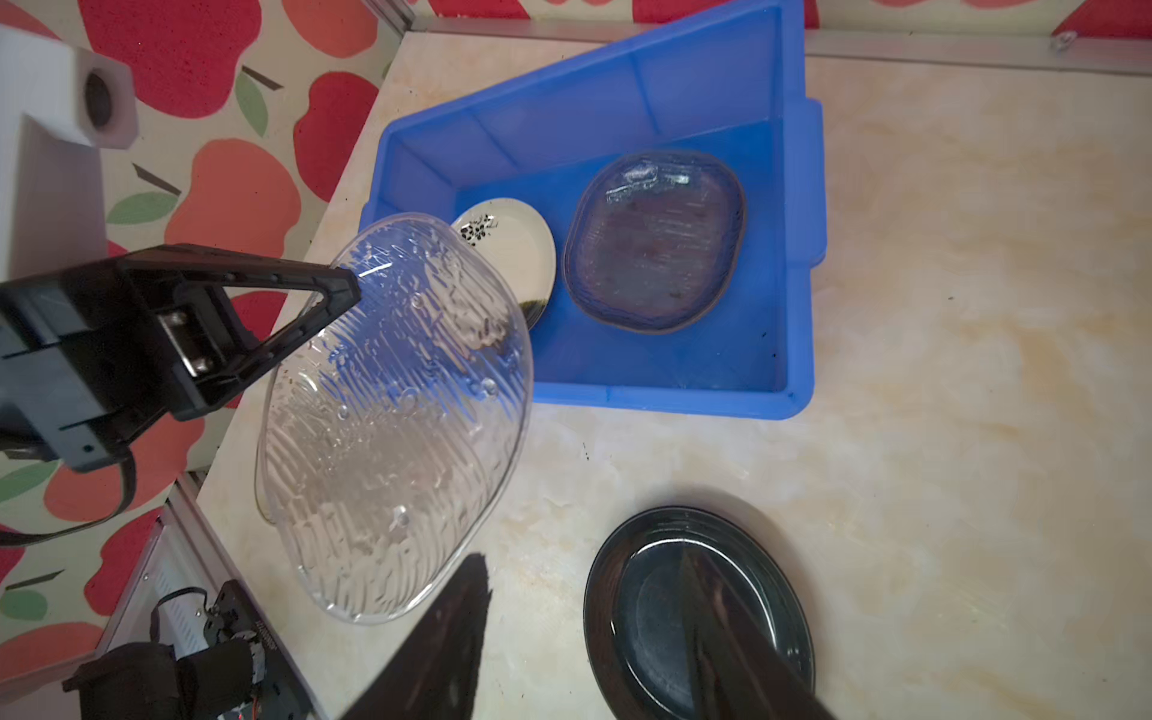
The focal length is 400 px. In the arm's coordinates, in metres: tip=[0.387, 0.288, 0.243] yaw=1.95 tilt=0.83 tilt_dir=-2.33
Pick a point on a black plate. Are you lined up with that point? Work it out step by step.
Black plate: pixel (633, 626)
Spot straight below the gripper: (709, 496)
Offset right in the picture ≈ -0.061 m
Offset up in the picture ≈ -0.085 m
Picture right, in the arm's axes = (cos(yaw), sin(yaw)) = (cos(1.95), sin(1.95)) = (-0.370, 0.929)
Picture up, in the arm's axes = (-sin(yaw), cos(yaw)) = (-0.929, -0.370)
Move = offset right × picture right + offset up × picture up = -0.061 × (-0.370, 0.929) + (-0.085) × (-0.929, -0.370) = (0.102, -0.025) m
Target = tip + move = (0.387, 0.288) + (0.102, -0.025) = (0.489, 0.263) m
Length of the move = √(0.102² + (-0.025)²) = 0.105 m
Lined up (within 0.02 m)? 0.105 ≥ 0.02, so no
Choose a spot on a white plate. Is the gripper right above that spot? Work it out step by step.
White plate: pixel (501, 226)
Spot straight below the gripper: (709, 496)
Offset right in the picture ≈ -0.180 m
Offset up in the picture ≈ 0.242 m
Picture right, in the arm's axes = (cos(yaw), sin(yaw)) = (cos(1.95), sin(1.95)) = (-0.370, 0.929)
Picture up, in the arm's axes = (-sin(yaw), cos(yaw)) = (-0.929, -0.370)
Move = offset right × picture right + offset up × picture up = -0.180 × (-0.370, 0.929) + 0.242 × (-0.929, -0.370) = (-0.158, -0.257) m
Target = tip + move = (0.387, 0.288) + (-0.158, -0.257) = (0.229, 0.031) m
Length of the move = √((-0.158)² + (-0.257)²) = 0.302 m
Lined up (within 0.02 m)? 0.302 ≥ 0.02, so no
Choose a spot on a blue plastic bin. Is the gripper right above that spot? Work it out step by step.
Blue plastic bin: pixel (702, 86)
Spot straight below the gripper: (709, 496)
Offset right in the picture ≈ 0.027 m
Offset up in the picture ≈ 0.280 m
Picture right, in the arm's axes = (cos(yaw), sin(yaw)) = (cos(1.95), sin(1.95)) = (-0.370, 0.929)
Picture up, in the arm's axes = (-sin(yaw), cos(yaw)) = (-0.929, -0.370)
Move = offset right × picture right + offset up × picture up = 0.027 × (-0.370, 0.929) + 0.280 × (-0.929, -0.370) = (-0.270, -0.079) m
Target = tip + move = (0.387, 0.288) + (-0.270, -0.079) = (0.117, 0.209) m
Length of the move = √((-0.270)² + (-0.079)²) = 0.281 m
Lined up (within 0.02 m)? 0.281 ≥ 0.02, so no
